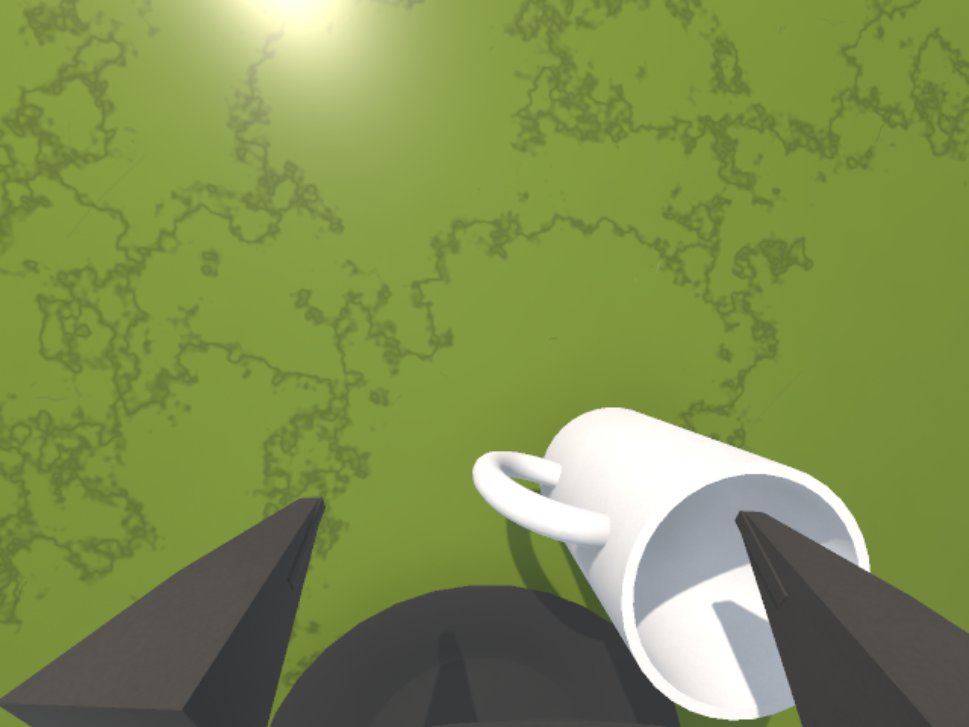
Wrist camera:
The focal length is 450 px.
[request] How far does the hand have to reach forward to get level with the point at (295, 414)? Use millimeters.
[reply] ~75 millimeters
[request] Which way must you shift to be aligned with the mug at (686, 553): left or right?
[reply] Right
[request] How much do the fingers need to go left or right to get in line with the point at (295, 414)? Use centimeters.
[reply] Left: 9 centimeters
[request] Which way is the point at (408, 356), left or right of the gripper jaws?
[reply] Left
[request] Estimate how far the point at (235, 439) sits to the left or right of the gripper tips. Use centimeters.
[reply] Left: 12 centimeters
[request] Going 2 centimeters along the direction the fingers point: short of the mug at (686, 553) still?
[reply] Yes
